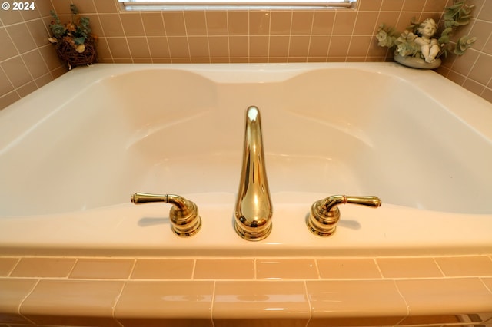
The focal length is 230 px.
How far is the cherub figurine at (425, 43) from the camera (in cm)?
97.6
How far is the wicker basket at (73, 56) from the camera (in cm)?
103.9
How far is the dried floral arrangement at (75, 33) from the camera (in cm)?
100.0
